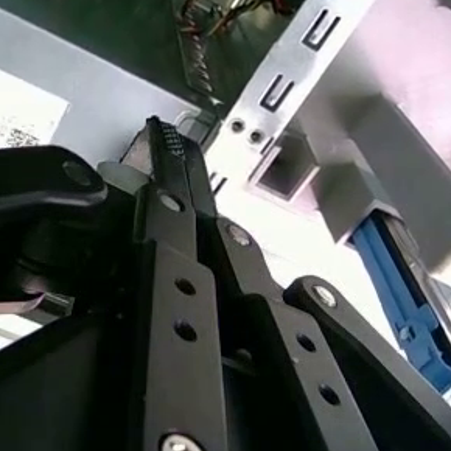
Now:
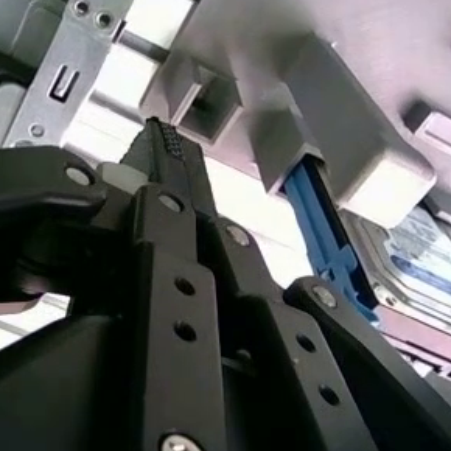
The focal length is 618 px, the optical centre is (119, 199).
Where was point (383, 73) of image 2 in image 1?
[446, 132]
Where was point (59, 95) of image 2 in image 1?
hidden
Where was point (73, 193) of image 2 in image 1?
on the gripper
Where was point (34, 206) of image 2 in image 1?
on the gripper
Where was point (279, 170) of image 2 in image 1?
[347, 222]
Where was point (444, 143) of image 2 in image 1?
out of view
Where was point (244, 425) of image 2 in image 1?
on the gripper
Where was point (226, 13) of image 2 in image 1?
hidden
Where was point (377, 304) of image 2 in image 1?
out of view
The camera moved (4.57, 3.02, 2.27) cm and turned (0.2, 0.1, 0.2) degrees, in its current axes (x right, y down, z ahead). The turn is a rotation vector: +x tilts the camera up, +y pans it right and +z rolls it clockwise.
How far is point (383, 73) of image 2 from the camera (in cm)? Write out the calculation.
Match in image 1: (446, 132)
Lens distortion: small
With the camera's turn undone = (446, 132) rotated by (-0.2, -0.1, -0.2) degrees = (444, 133)
Parallax in x = 444 − 383 = 61 px
Pixels from centre = 444 − 119 = 325 px
Depth = (focal length × move right − pixels from centre × move ahead) / parallax = (618 × 4.57 − 325 × 2.27) / 61 = (2824.26 − 737.75) / 61 = 2086.51 / 61 = 34.2 cm
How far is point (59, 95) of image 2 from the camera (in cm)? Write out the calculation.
Match in image 1: hidden, so can't triangulate
Depth by eye ≈ 18.2 cm
